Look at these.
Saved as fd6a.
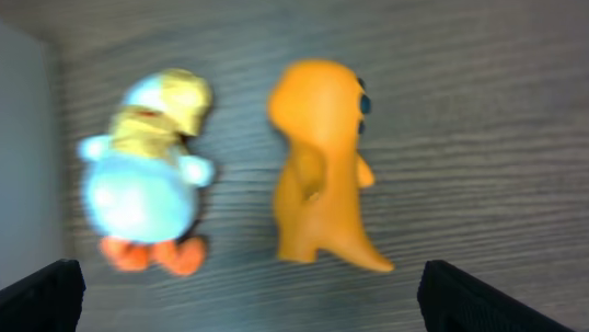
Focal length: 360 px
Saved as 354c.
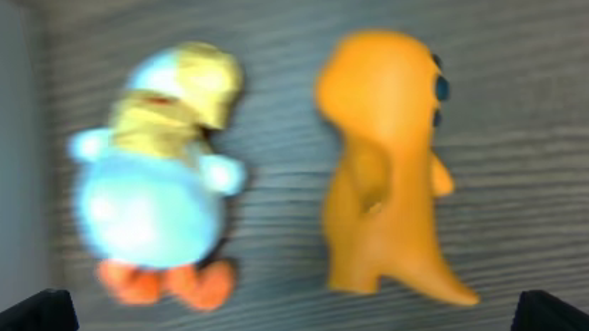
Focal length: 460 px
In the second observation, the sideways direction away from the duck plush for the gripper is right.
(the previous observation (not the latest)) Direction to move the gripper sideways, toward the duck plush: left.
